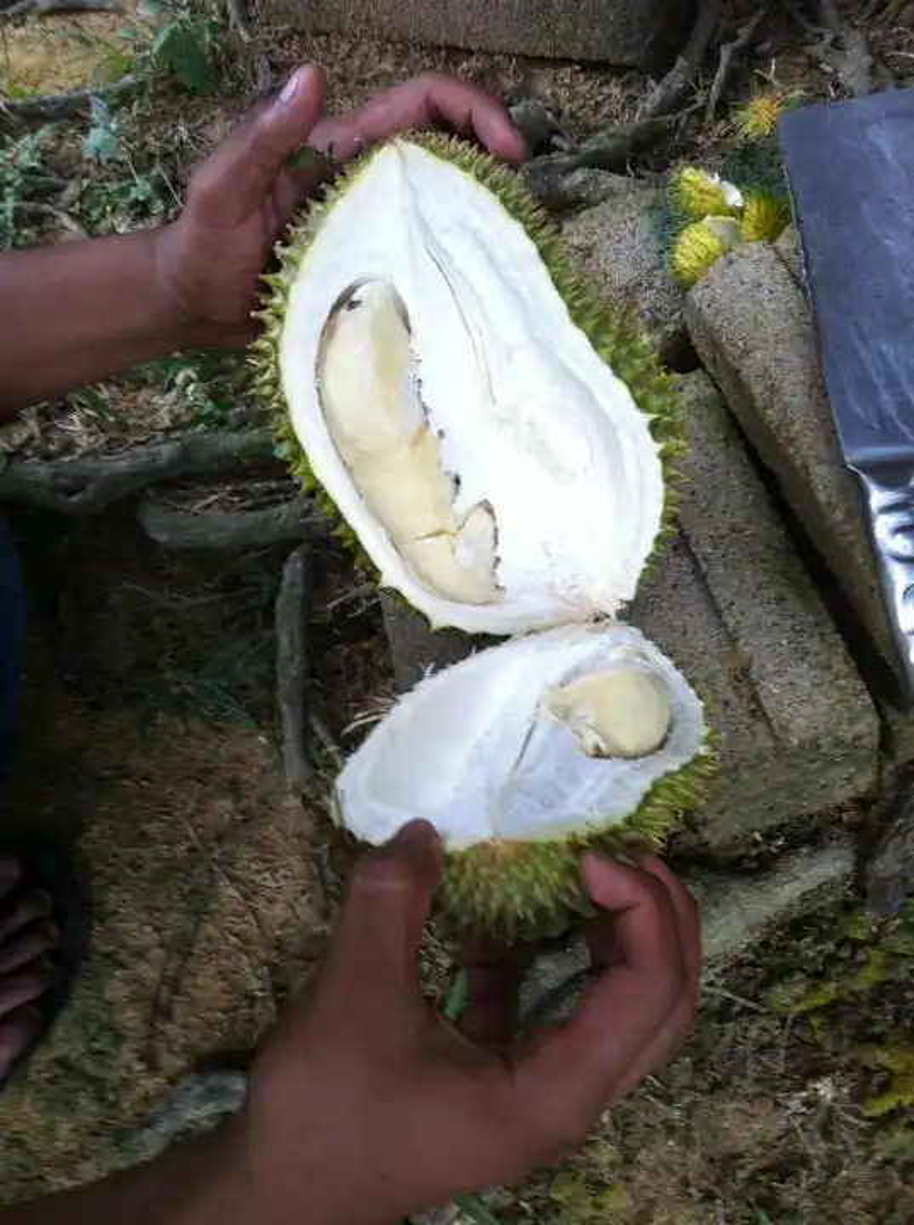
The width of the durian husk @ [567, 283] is 6 in.
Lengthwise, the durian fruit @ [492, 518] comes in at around 12 in.
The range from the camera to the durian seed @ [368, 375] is 27 in.
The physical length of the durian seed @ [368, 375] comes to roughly 3 in.
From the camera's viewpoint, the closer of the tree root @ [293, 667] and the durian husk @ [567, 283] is the durian husk.
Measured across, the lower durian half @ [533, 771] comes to 5 in.
